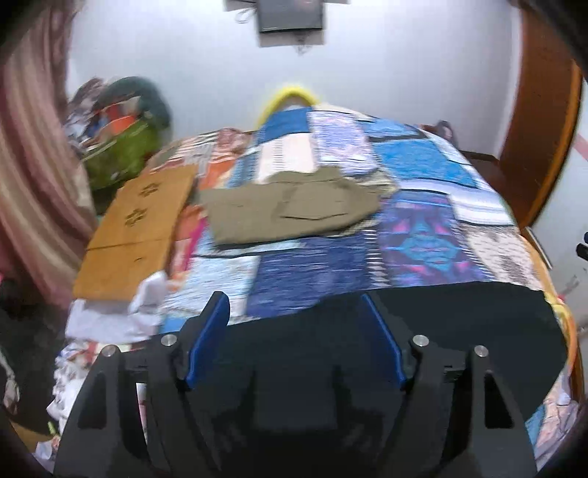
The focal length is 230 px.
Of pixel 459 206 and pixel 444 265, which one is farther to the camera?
pixel 459 206

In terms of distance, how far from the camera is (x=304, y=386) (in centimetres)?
18.3

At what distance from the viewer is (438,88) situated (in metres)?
1.20

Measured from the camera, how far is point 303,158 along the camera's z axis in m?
0.59

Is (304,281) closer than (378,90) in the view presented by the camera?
Yes

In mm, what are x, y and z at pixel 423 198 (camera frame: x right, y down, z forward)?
(253, -76, 390)

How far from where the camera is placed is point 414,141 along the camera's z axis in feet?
1.96

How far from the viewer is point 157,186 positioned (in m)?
0.64

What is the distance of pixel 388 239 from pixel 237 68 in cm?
143.9

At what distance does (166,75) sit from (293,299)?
64.93 inches

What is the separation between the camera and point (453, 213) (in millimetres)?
381

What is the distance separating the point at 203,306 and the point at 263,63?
4.824ft

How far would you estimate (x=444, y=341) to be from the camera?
183 mm

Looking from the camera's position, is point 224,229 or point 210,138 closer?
point 224,229

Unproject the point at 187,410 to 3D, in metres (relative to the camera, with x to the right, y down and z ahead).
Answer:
(-0.029, 0.046, 0.042)

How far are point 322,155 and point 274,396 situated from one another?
1.877ft

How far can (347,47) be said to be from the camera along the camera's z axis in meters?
1.05

